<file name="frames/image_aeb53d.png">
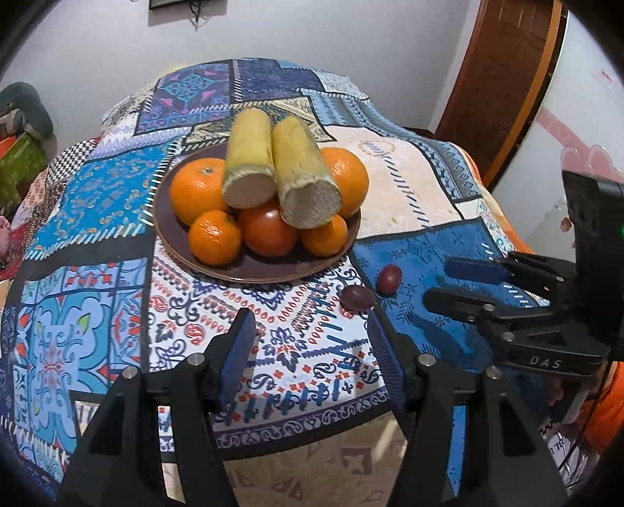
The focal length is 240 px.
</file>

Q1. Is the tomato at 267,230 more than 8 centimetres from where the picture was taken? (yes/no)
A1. yes

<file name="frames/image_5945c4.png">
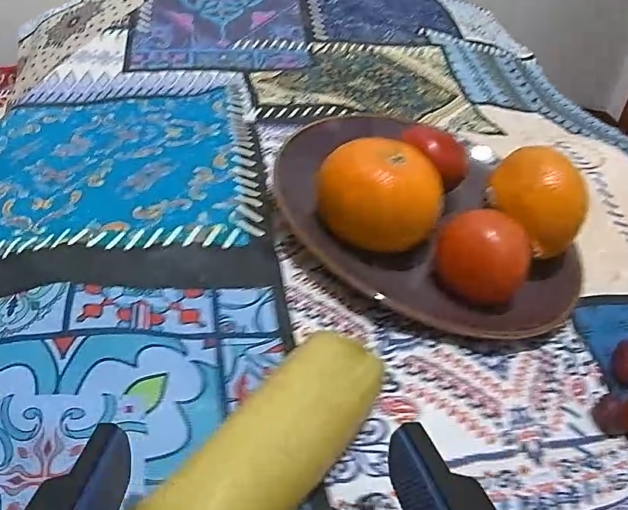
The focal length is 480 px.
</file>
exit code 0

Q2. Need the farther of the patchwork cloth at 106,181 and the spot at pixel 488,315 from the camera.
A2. the patchwork cloth at 106,181

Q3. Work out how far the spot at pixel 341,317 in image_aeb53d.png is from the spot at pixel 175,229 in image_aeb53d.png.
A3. 15 centimetres

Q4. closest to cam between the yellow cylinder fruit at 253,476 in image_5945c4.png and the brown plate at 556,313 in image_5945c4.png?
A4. the yellow cylinder fruit

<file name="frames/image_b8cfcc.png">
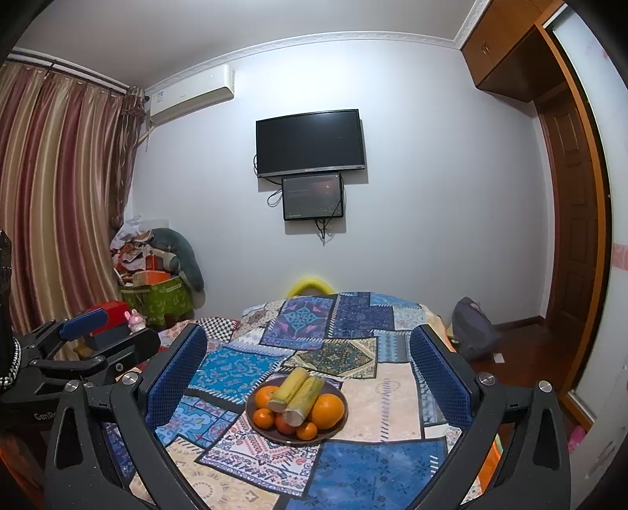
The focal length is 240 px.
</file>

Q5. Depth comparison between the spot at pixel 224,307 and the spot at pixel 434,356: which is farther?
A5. the spot at pixel 224,307

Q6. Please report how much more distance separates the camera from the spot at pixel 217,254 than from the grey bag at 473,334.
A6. 49 centimetres

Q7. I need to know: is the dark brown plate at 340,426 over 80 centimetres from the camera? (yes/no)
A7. no

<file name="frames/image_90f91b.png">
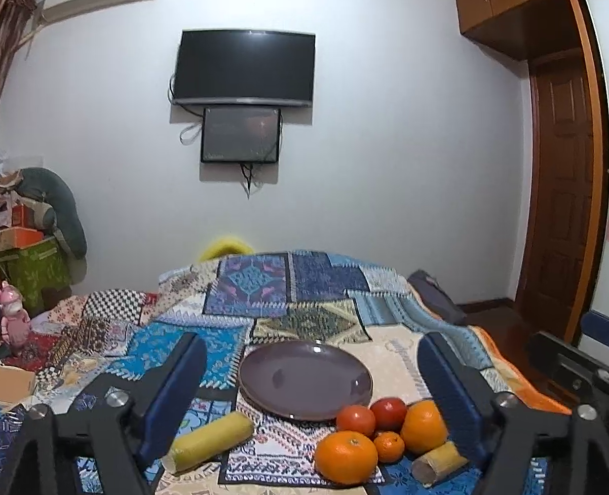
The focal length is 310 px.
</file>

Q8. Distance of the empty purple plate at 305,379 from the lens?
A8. 44 centimetres

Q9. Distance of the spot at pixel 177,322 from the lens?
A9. 64 centimetres

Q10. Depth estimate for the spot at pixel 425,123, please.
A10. 170 centimetres

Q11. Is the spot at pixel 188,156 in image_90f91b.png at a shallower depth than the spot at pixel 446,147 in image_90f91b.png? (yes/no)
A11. yes

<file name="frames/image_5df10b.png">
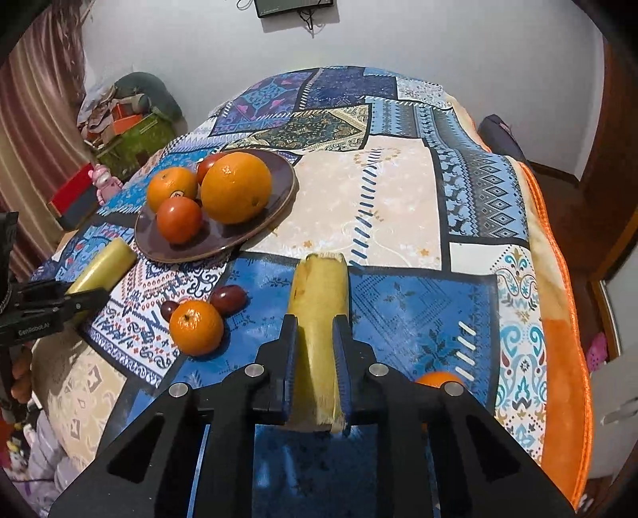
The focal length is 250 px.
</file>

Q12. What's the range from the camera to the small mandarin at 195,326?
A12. 14 centimetres

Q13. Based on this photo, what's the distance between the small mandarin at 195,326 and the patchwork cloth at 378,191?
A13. 18 centimetres

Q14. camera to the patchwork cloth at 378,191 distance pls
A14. 21 centimetres

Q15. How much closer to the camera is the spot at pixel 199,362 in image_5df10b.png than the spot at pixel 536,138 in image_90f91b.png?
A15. 160 centimetres

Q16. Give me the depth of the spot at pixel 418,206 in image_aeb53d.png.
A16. 26 centimetres

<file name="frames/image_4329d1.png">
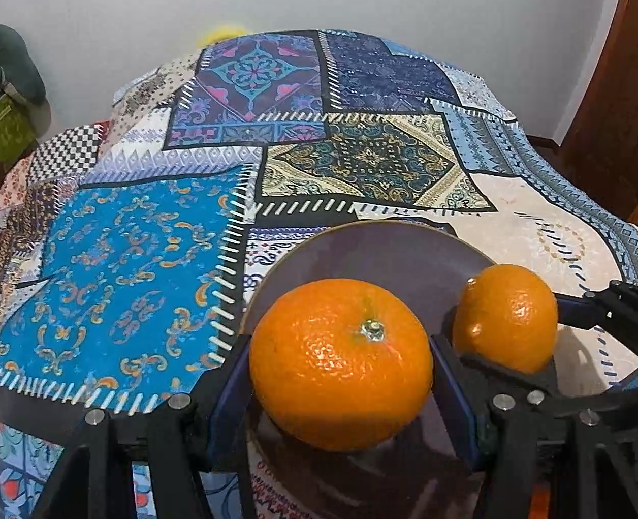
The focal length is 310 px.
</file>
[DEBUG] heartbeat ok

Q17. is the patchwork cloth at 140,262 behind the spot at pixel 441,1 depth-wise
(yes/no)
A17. no

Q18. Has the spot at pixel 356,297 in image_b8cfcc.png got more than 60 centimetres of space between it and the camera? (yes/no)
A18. yes

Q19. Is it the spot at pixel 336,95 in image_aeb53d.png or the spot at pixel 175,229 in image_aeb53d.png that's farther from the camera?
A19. the spot at pixel 336,95 in image_aeb53d.png

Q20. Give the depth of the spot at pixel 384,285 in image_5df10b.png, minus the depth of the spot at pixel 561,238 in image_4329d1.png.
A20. -6 centimetres

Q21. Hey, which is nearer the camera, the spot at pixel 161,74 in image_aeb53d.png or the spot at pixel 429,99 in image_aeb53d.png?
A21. the spot at pixel 161,74 in image_aeb53d.png

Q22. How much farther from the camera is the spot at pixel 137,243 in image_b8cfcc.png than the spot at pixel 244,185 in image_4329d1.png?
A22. 140 centimetres

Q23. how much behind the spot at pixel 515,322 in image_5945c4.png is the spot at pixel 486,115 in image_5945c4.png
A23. 25 centimetres

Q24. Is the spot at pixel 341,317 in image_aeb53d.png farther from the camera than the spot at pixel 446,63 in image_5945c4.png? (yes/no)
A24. no

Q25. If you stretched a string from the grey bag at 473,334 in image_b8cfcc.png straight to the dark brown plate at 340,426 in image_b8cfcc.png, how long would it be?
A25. 142 centimetres

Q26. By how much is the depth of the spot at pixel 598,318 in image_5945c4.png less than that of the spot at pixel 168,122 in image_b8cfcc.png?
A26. 144 centimetres

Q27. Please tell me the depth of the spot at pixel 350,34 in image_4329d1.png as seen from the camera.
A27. 49 centimetres

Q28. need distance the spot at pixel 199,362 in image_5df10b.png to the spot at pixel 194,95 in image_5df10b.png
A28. 172 centimetres

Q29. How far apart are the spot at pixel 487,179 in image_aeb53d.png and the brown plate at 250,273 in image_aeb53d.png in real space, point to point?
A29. 139 centimetres

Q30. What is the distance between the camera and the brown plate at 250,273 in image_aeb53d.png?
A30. 16 centimetres

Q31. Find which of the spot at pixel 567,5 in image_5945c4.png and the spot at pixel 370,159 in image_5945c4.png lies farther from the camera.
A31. the spot at pixel 567,5 in image_5945c4.png

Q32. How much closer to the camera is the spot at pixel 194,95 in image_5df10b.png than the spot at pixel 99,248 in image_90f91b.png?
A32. 29 centimetres

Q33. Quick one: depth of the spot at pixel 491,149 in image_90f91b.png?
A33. 182 centimetres

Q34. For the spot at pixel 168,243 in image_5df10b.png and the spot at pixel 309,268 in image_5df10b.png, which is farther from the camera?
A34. the spot at pixel 168,243 in image_5df10b.png

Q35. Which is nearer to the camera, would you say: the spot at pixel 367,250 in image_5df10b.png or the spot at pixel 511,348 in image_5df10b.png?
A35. the spot at pixel 511,348 in image_5df10b.png

